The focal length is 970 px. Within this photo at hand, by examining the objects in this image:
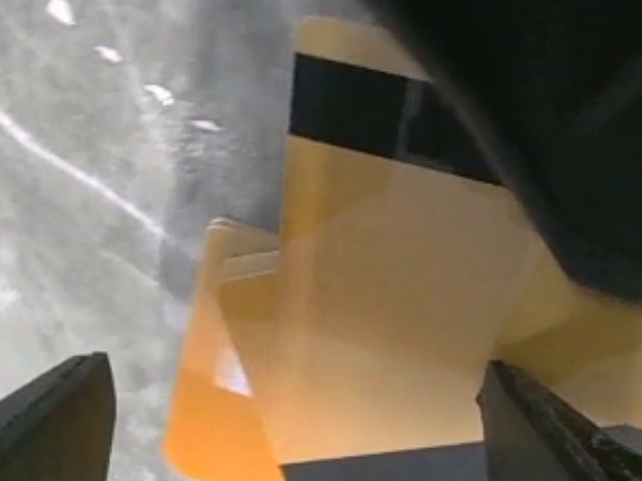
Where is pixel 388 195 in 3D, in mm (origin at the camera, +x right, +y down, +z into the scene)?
(10, -7, 143)

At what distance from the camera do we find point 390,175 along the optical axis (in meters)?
0.141

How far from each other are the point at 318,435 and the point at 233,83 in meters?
0.060

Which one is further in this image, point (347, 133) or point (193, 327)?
point (193, 327)

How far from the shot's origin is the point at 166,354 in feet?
0.580

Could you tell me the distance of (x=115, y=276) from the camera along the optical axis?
17.3cm

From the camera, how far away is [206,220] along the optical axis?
16.4cm

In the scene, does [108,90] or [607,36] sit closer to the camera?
[607,36]

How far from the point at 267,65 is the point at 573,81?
64mm

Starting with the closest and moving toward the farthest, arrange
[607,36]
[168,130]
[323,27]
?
[607,36]
[323,27]
[168,130]

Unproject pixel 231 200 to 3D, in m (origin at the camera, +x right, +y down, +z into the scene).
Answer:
(-0.015, -0.007, 0.161)

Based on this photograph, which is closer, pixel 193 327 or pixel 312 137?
pixel 312 137

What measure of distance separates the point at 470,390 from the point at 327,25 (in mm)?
61

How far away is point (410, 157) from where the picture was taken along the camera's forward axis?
0.458 feet

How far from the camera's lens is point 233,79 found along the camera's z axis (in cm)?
15.3

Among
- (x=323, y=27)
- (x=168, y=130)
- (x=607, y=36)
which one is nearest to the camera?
(x=607, y=36)

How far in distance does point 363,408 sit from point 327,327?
16mm

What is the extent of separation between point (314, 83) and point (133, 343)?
65mm

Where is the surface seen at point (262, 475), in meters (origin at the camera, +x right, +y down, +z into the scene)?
(-0.011, 0.044, 0.179)

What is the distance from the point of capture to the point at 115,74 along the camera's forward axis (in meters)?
0.158

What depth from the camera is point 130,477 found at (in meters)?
0.191

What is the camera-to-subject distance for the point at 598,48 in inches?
3.65

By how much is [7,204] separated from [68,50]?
1.28 inches
